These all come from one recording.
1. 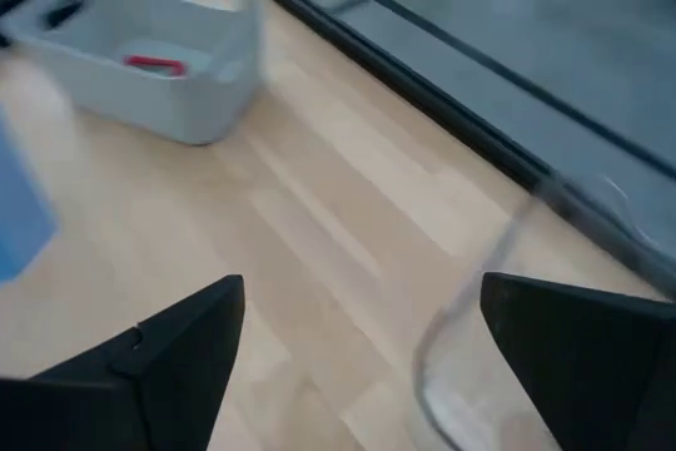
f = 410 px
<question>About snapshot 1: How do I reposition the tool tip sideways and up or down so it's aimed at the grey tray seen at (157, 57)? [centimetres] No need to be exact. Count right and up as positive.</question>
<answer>(-20, 7)</answer>
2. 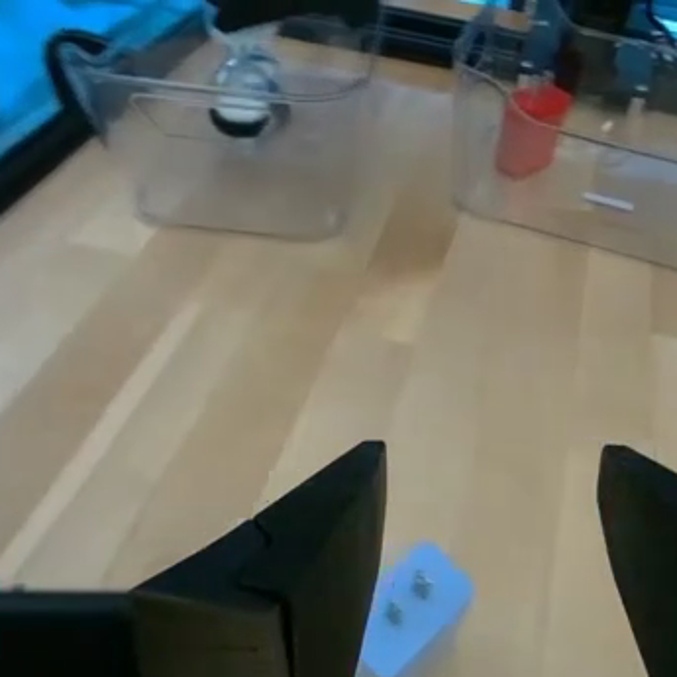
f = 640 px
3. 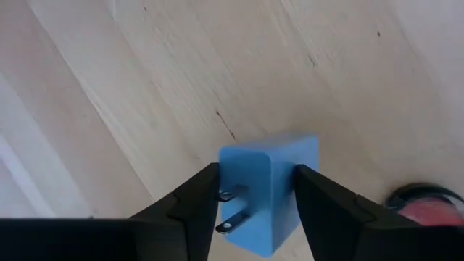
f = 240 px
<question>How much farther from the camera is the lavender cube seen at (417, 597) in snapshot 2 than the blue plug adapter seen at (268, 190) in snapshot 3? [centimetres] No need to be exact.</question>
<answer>13</answer>
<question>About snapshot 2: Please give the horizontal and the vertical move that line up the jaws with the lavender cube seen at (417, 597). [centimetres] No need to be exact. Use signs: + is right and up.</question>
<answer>(-2, -10)</answer>
